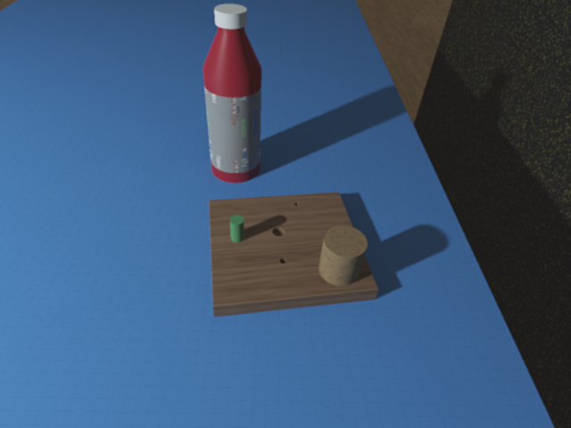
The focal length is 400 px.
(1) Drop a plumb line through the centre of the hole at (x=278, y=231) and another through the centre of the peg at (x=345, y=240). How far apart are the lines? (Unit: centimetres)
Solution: Approx. 7.2 centimeters
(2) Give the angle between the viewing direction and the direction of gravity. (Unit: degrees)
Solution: Approx. 47 deg
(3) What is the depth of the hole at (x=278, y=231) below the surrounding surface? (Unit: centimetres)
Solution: Approx. 0.5 centimeters
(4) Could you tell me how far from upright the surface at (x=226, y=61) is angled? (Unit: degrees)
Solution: Approx. 25 deg
